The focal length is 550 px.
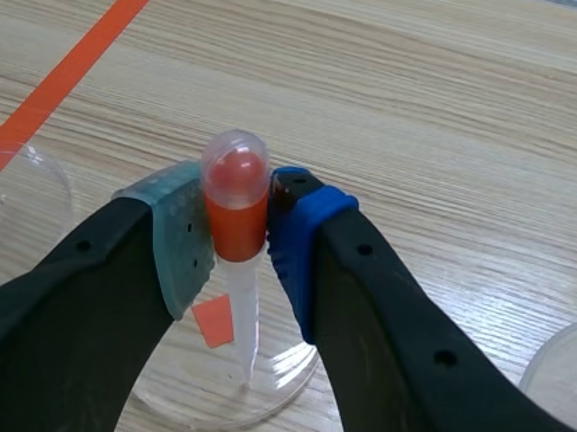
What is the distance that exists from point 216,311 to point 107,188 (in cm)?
8.9

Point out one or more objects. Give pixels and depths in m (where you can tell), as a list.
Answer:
- clear petri dish [274,392]
- dropper [234,190]: 0.099 m

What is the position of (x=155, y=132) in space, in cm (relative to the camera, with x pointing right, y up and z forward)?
(-7.3, 4.6, 29.5)

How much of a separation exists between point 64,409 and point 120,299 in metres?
0.018

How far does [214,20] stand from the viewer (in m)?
0.347

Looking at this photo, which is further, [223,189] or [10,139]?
[10,139]

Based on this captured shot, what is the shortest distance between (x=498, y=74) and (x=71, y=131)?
0.253 m

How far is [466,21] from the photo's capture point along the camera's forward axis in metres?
0.355

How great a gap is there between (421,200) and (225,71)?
5.49 inches

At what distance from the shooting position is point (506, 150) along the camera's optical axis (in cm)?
29.5

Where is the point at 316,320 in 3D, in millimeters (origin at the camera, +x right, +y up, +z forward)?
(5, -18, 98)

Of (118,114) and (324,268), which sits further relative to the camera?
(118,114)

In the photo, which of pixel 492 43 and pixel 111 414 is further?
pixel 492 43

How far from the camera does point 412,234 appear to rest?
0.265 m

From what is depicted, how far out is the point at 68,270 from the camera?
77mm

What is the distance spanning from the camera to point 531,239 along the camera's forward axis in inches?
10.44

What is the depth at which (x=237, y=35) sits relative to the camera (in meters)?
0.340

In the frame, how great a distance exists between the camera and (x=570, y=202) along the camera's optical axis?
27.8cm
